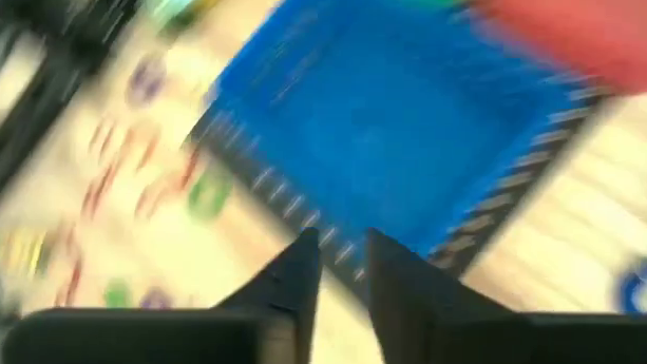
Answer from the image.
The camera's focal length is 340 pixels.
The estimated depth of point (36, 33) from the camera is 44.4 centimeters.
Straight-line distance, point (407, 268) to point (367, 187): 14.3 centimeters.
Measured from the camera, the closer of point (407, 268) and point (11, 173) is point (407, 268).
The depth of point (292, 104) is 24.3 centimeters.
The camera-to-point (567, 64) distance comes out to 19.5 centimeters.
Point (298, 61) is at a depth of 23.1 centimeters.
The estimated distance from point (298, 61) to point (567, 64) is 16.0 centimeters.
